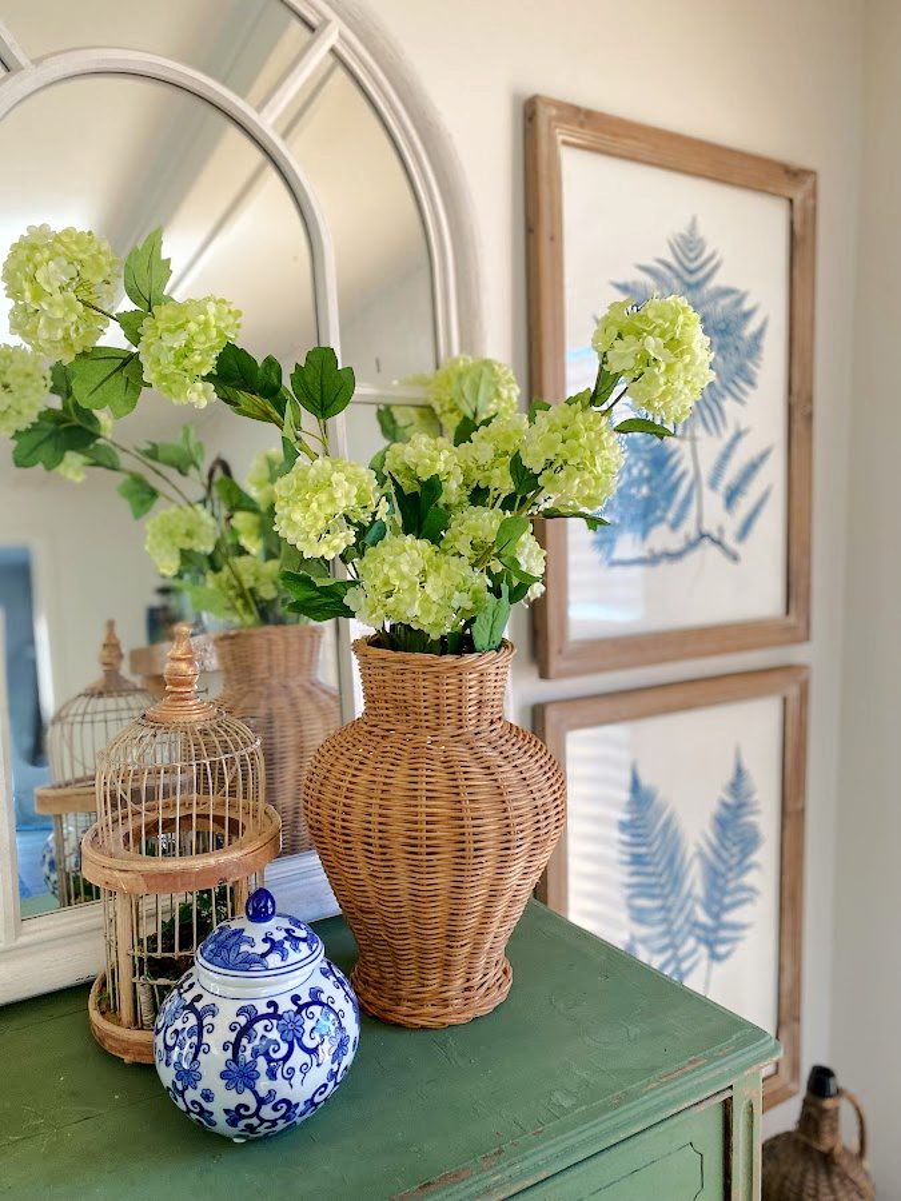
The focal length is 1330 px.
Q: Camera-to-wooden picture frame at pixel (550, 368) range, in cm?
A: 152.6
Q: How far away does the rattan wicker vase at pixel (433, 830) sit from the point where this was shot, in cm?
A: 111.1
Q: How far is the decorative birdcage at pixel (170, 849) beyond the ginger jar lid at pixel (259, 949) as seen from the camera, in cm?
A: 21.9
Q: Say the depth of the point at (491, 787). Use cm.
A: 112.8
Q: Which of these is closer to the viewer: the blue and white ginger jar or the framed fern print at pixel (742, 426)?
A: blue and white ginger jar
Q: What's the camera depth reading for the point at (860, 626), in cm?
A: 190.6
